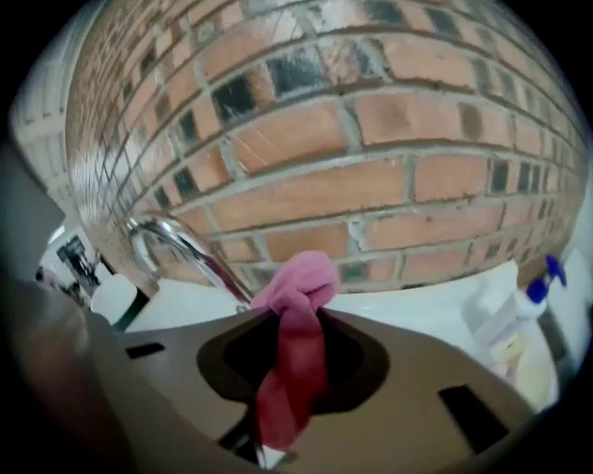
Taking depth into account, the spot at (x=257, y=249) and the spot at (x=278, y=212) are seven centimetres apart.
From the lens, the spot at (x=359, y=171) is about twelve centimetres away.
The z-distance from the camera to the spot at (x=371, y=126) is ten centimetres.
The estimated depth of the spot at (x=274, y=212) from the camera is sixteen centimetres.
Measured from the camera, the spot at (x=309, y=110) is ten centimetres away.
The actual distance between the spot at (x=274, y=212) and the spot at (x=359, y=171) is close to ten centimetres.
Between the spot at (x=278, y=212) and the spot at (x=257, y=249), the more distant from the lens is the spot at (x=257, y=249).
